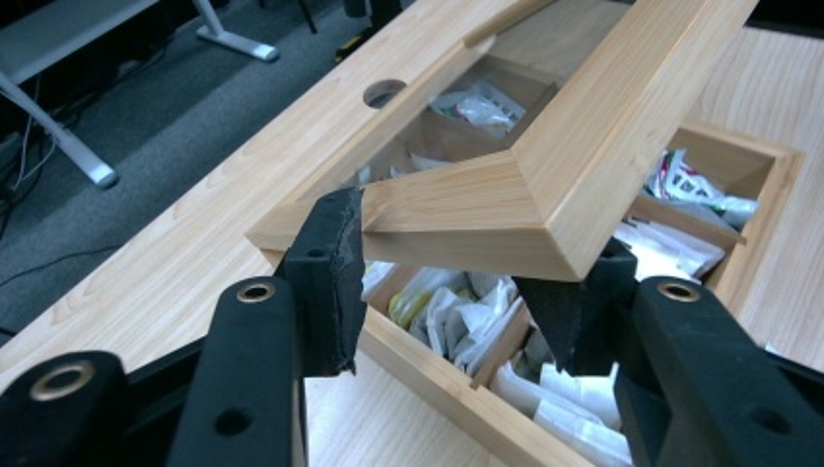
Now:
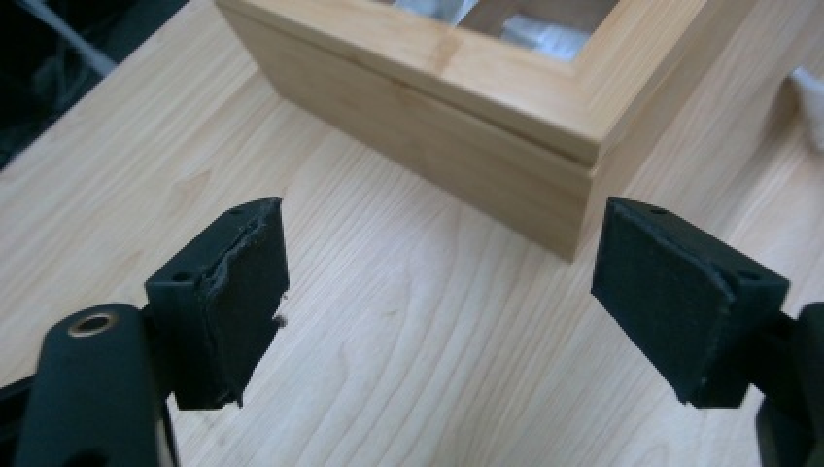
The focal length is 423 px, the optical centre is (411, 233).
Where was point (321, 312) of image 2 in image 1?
out of view
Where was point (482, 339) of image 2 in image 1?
out of view
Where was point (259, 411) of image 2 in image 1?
out of view
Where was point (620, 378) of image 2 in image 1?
out of view
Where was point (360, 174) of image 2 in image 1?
[387, 408]
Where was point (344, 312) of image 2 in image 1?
out of view
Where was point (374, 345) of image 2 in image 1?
out of view
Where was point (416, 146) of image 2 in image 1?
[453, 413]
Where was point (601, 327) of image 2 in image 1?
out of view
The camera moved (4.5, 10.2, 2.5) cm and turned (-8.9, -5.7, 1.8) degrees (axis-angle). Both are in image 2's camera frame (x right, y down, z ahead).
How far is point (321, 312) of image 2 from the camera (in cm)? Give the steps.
In image 1: out of view, so can't triangulate
Depth by eye ~ 21.8 cm
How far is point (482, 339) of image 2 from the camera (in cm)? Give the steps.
In image 1: out of view, so can't triangulate
Depth by eye ~ 19.3 cm
